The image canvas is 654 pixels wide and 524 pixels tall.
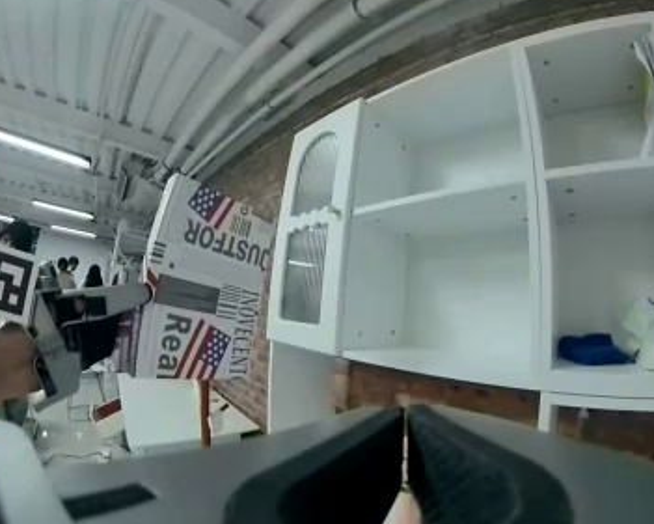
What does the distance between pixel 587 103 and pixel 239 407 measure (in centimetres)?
201.8

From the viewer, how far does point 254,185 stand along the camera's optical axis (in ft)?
6.234

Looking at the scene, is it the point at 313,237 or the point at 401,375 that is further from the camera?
the point at 401,375

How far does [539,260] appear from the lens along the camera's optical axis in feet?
1.066

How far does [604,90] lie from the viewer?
0.375 metres

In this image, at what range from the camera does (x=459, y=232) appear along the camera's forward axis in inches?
25.33

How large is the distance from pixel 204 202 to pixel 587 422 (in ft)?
2.820

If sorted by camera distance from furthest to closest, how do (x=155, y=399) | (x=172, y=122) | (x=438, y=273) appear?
(x=172, y=122) > (x=155, y=399) > (x=438, y=273)

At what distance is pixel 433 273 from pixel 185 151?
3022 millimetres

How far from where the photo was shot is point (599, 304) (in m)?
0.387

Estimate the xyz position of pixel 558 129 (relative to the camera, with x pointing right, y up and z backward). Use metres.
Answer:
(0.547, 0.342, -0.502)

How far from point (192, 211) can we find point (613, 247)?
2.463 feet

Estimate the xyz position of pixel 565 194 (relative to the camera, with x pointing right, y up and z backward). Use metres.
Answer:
(0.393, 0.120, -0.356)

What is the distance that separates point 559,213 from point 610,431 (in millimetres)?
515

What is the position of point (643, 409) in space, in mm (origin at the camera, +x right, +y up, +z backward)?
(377, -189, -179)

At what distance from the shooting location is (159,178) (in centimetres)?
305.4

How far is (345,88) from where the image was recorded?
4.482 ft

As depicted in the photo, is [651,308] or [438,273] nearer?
[651,308]

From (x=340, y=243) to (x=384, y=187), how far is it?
0.225 m

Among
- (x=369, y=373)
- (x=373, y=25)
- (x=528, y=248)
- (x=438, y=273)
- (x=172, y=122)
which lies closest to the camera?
(x=528, y=248)

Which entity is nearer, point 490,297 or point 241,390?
point 490,297

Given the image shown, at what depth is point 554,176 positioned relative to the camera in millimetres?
321

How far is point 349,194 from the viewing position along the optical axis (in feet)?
2.122
